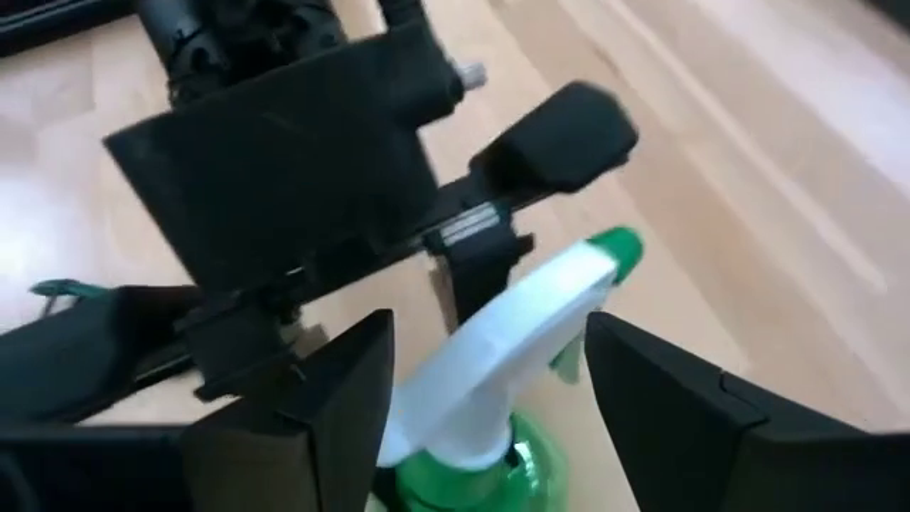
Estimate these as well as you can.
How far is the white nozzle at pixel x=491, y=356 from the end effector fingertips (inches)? Looks like 0.3 in.
